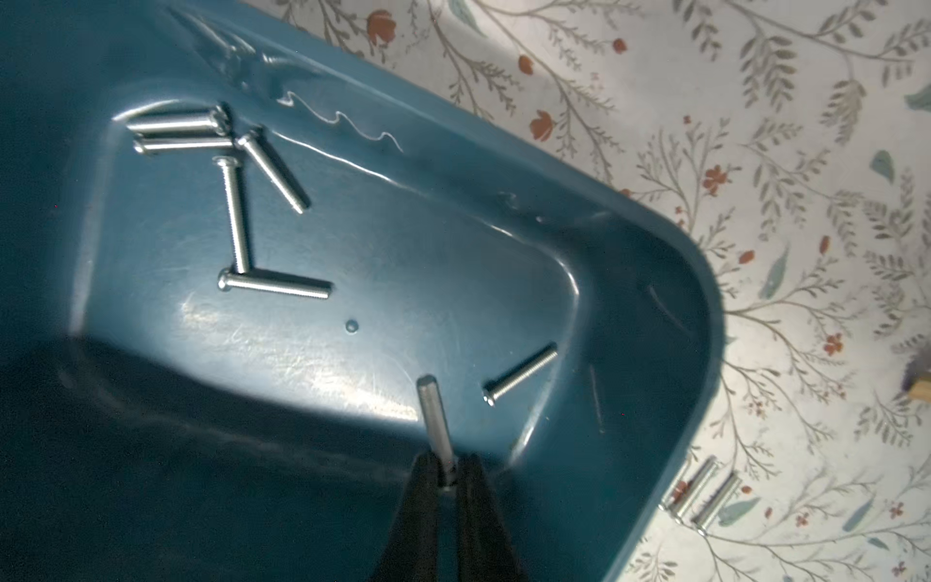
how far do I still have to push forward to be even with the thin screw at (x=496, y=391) Around 2.7 inches forward.
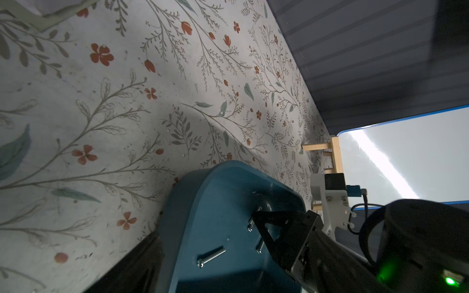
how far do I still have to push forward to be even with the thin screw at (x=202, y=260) Around 2.0 inches forward.
